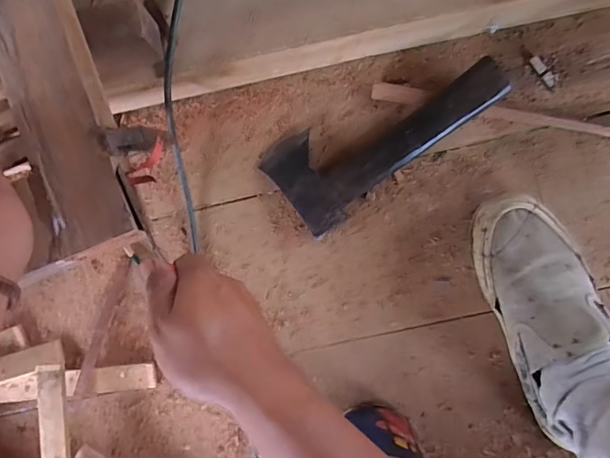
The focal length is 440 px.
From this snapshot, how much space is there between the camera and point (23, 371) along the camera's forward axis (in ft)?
1.71

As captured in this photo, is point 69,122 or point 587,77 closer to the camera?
point 69,122

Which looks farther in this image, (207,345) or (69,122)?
(69,122)

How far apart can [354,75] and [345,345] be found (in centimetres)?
31.0

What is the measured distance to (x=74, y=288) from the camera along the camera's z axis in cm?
53.2

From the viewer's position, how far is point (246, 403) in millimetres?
261

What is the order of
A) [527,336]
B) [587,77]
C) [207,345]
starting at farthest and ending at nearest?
[587,77] → [527,336] → [207,345]

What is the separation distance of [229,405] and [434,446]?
1.122ft

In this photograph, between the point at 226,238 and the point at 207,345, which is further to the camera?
the point at 226,238

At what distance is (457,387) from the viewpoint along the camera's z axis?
0.50 metres

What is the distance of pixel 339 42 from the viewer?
444 millimetres

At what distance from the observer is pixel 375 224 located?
1.688ft

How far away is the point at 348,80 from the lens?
0.51 m

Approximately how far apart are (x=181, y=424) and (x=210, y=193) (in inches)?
10.75

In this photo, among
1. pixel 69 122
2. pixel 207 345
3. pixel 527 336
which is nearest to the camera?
pixel 207 345

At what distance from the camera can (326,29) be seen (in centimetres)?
43.2

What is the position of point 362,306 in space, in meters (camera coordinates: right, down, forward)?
(0.066, 0.089, 0.513)

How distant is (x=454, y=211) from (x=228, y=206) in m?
0.26

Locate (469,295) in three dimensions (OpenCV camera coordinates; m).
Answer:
(0.186, 0.075, 0.503)

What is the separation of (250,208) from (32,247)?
0.795 feet

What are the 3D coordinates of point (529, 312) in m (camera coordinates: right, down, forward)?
(0.222, 0.083, 0.441)

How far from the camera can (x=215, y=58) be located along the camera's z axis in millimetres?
443

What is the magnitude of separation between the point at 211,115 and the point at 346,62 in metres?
0.17
